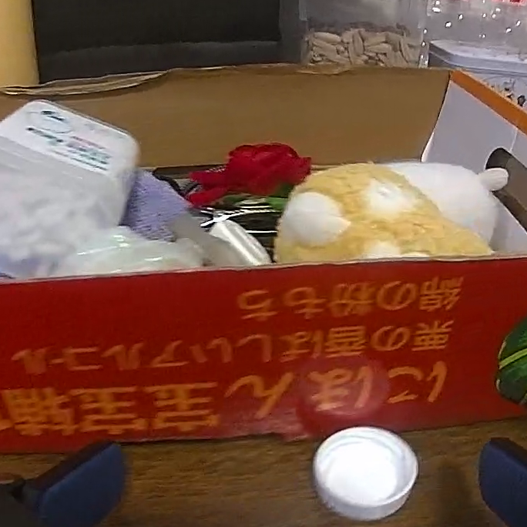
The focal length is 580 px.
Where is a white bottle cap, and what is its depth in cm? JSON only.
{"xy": [366, 474], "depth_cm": 16.1}
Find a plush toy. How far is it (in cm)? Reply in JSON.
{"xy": [384, 216], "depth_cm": 19.9}
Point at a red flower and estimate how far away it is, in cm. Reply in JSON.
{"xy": [264, 169], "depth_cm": 24.0}
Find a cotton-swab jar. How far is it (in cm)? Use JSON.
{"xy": [41, 189], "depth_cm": 18.5}
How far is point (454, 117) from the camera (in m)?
0.335
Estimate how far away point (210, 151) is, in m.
0.350
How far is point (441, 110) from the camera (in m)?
0.350
